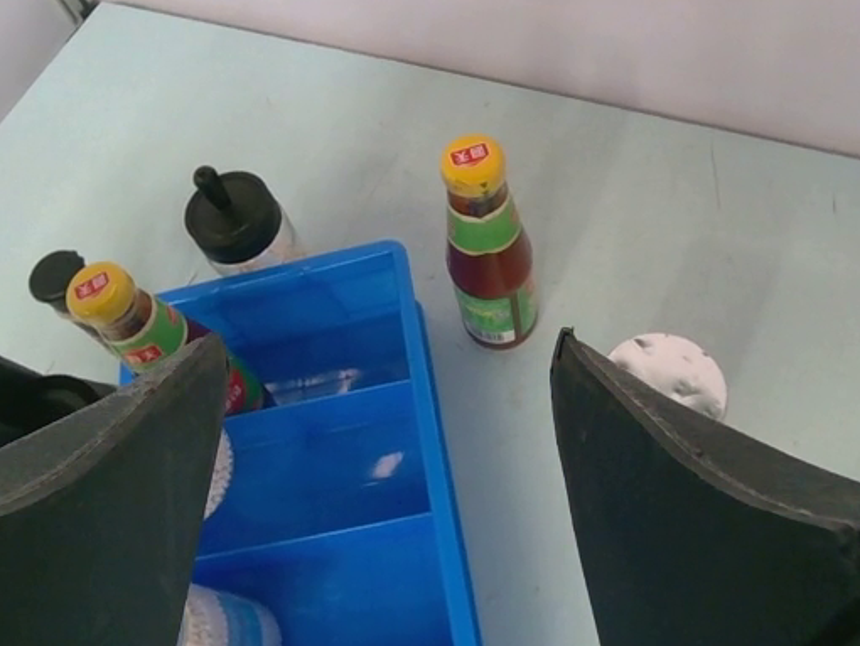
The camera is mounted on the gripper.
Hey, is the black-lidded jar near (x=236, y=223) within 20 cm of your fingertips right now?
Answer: no
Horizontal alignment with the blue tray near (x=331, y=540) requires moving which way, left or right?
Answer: left
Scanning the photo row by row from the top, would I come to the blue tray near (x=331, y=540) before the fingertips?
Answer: no
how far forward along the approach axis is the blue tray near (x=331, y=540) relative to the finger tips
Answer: 2.6 in
